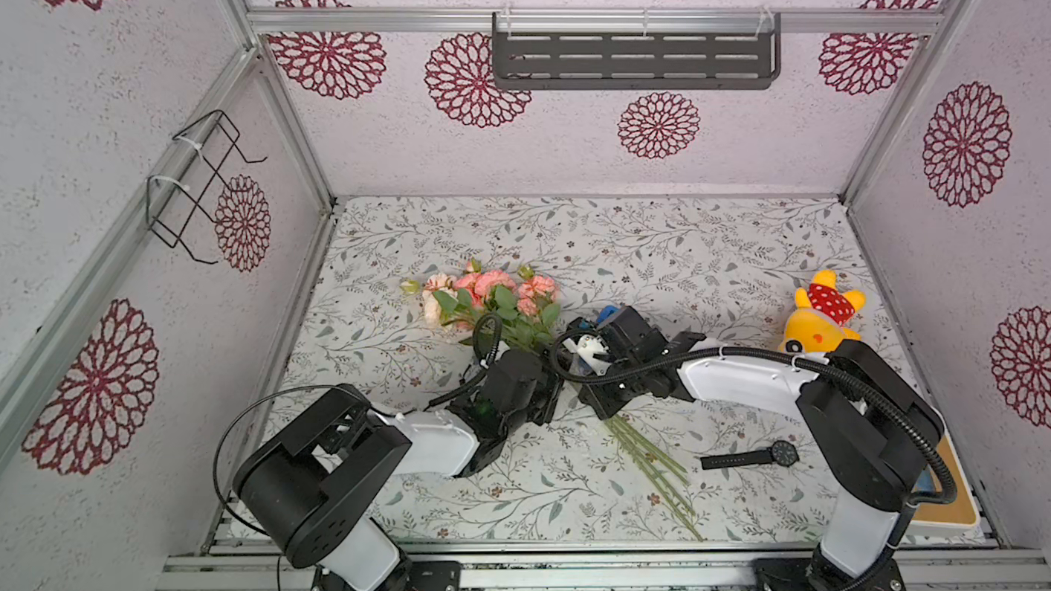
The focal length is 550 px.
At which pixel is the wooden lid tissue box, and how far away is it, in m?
(958, 517), 0.762 m
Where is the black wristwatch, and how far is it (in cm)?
(783, 453), 87.2 cm
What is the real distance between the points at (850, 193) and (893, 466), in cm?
91.9
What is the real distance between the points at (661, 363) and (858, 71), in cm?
74.7
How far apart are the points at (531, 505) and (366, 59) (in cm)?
82.0
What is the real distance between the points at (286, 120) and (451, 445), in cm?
78.3
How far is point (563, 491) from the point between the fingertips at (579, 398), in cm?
14.3
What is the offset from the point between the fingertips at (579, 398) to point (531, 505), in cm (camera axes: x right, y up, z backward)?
-7.4, -14.2, 7.7
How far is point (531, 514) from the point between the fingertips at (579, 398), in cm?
18.9
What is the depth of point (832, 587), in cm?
65.5
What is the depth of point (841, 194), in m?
1.268
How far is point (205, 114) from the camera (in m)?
0.835
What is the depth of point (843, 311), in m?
0.991
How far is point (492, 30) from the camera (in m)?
0.913
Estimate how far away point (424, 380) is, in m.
0.962
